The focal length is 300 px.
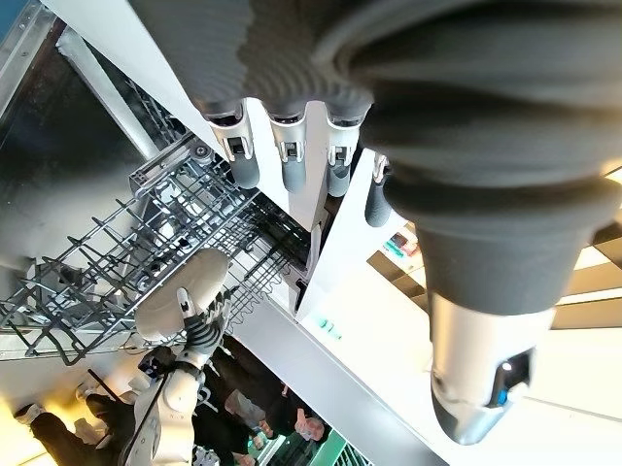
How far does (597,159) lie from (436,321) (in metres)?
0.05

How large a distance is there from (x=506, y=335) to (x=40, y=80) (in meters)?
0.64

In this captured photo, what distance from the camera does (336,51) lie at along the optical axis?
0.07m

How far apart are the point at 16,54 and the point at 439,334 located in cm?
69.2

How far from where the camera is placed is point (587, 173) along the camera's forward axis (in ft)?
0.18

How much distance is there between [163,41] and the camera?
0.240ft

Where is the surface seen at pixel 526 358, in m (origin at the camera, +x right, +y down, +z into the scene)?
(0.056, 0.028, 0.082)

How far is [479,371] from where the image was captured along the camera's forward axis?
8.7cm

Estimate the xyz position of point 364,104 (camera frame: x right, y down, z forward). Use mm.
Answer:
(15, -47, 98)

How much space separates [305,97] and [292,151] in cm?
5.7

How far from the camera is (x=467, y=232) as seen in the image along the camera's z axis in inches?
2.42

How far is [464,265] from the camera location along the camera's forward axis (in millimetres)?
68

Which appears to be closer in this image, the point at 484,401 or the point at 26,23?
the point at 484,401

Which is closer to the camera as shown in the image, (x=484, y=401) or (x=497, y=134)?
(x=497, y=134)

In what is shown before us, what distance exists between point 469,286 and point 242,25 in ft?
0.25

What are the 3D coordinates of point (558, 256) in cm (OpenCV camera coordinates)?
(4.7, 0.1, 6.1)

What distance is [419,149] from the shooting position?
0.06 m

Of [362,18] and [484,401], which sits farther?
[484,401]

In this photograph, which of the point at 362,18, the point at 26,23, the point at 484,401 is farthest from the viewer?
the point at 26,23

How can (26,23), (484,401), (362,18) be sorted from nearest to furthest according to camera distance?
(362,18)
(484,401)
(26,23)

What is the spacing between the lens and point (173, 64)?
0.08 m

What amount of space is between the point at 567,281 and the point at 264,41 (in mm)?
86

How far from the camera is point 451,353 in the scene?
0.09m
